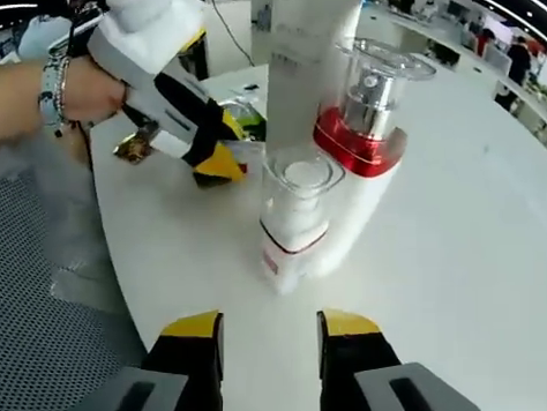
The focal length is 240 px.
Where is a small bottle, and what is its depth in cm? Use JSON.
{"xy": [300, 173], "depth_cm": 9.4}
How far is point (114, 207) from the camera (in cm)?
22.6
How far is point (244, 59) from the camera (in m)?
1.83
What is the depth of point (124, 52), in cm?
10.8
